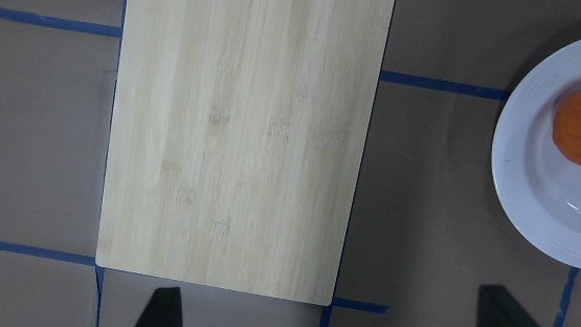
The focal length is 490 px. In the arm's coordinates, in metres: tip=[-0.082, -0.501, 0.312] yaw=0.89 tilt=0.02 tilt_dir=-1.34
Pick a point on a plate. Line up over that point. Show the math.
Plate: pixel (562, 205)
Spot straight below the gripper: (306, 143)
Gap right in the image ≈ 0.249 m
Gap up in the image ≈ -0.067 m
Image right, in the arm's axes = (cos(yaw), sin(yaw)) = (cos(0.89), sin(0.89)) = (0.629, 0.777)
Image up, in the arm's axes = (-sin(yaw), cos(yaw)) = (-0.777, 0.629)
Move = gap right × image right + gap up × image up = 0.249 × (0.629, 0.777) + (-0.067) × (-0.777, 0.629) = (0.209, 0.151) m
Target = tip + move = (-0.082, -0.501) + (0.209, 0.151) = (0.127, -0.350) m
Length of the move = √(0.209² + 0.151²) = 0.258 m
Lined up before moving (within 0.02 m)? 0.258 ≥ 0.02, so no
